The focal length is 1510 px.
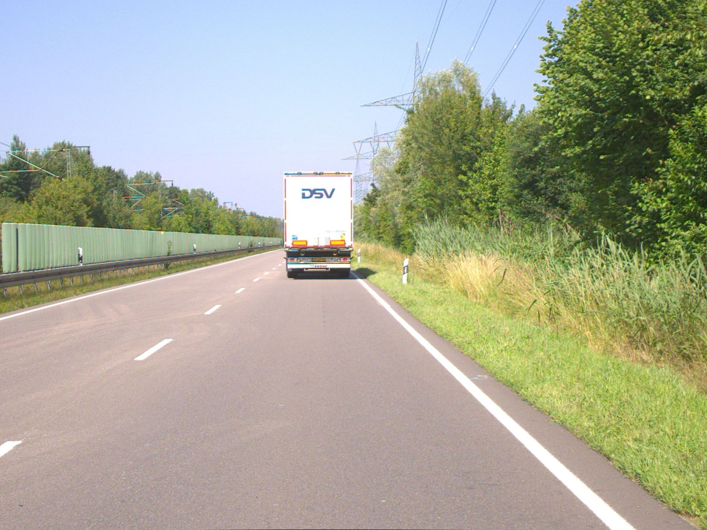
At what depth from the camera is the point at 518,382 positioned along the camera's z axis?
1592 cm

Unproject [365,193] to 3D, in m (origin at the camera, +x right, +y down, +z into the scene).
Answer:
(0.42, -2.61, 55.32)

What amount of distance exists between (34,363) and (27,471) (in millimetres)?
8786

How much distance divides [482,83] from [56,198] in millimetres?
20755

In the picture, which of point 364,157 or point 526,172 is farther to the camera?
point 364,157

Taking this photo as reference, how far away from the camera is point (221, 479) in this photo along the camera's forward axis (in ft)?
31.9

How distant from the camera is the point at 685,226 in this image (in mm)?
26881

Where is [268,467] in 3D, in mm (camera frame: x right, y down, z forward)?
(-572, 1366, 10254)

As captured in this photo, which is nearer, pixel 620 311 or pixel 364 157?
pixel 620 311

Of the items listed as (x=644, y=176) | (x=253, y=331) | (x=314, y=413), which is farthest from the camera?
(x=644, y=176)

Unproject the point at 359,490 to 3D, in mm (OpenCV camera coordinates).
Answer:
(34, 1365, 9255)

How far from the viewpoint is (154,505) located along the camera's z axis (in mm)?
8677

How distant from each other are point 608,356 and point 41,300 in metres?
19.7

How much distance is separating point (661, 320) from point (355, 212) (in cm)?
3708

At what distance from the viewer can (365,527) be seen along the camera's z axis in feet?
26.4

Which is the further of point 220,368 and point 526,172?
point 526,172

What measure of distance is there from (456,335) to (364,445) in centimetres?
1214

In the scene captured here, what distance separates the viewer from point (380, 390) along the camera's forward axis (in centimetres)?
1522

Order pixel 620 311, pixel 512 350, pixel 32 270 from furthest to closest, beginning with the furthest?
1. pixel 32 270
2. pixel 620 311
3. pixel 512 350

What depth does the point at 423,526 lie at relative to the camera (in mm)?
8115

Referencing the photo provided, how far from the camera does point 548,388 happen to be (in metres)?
14.5

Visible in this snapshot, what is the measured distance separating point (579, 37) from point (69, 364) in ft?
56.7

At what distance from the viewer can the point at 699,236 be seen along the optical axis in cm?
2549
